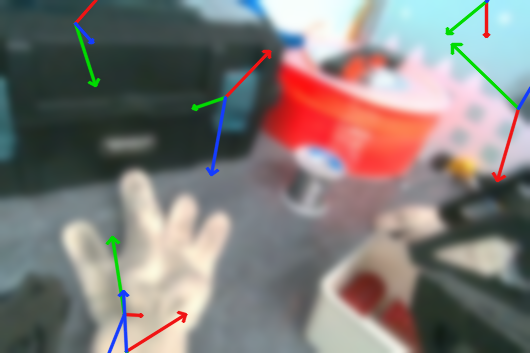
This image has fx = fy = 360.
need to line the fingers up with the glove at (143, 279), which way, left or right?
left
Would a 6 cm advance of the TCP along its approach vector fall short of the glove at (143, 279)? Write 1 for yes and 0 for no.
1
